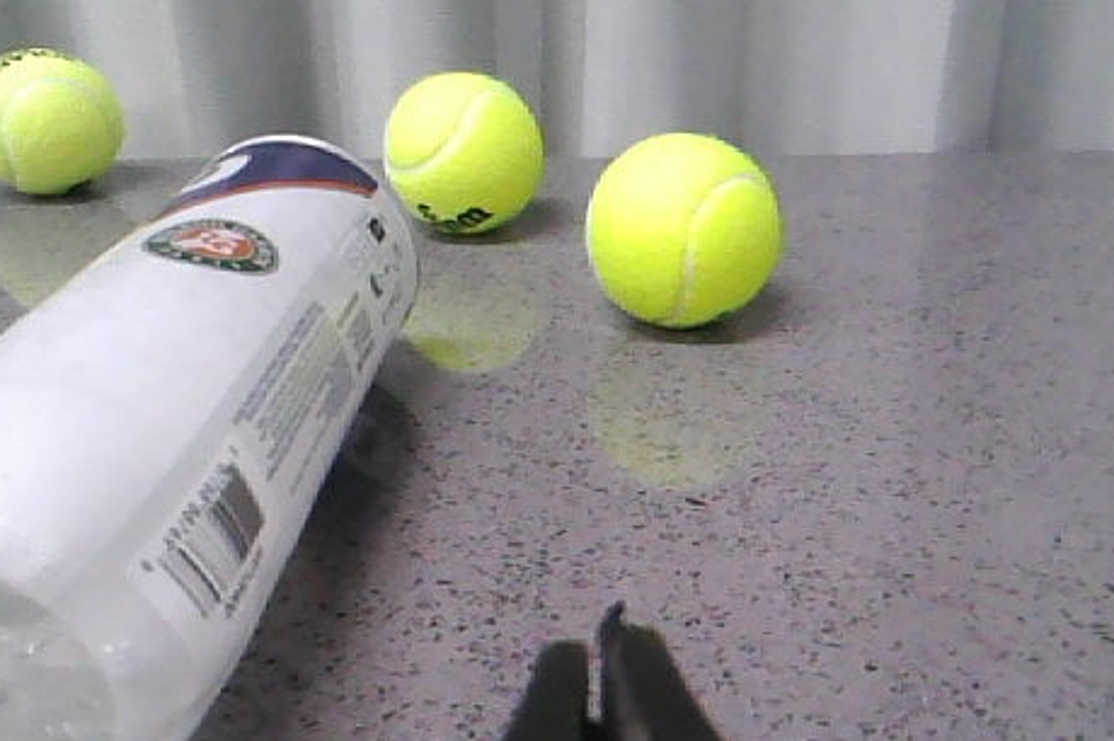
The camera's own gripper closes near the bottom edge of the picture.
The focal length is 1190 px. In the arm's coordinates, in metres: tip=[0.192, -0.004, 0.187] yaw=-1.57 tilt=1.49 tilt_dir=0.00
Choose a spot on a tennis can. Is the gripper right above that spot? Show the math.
Tennis can: pixel (127, 475)
Where the gripper would land: below the picture
Gap right in the picture ≈ -0.080 m
Gap up in the picture ≈ 0.083 m
Picture right, in the arm's axes = (cos(yaw), sin(yaw)) = (cos(-1.57), sin(-1.57)) = (0.001, -1.000)
Picture up, in the arm's axes = (-sin(yaw), cos(yaw)) = (1.000, 0.001)
Move = gap right × picture right + gap up × picture up = -0.080 × (0.001, -1.000) + 0.083 × (1.000, 0.001) = (0.083, 0.080) m
Goal = tip + move = (0.192, -0.004) + (0.083, 0.080) = (0.275, 0.076) m
Length of the move = √(0.083² + 0.080²) = 0.115 m
Lined up (within 0.02 m)? 0.115 ≥ 0.02, so no
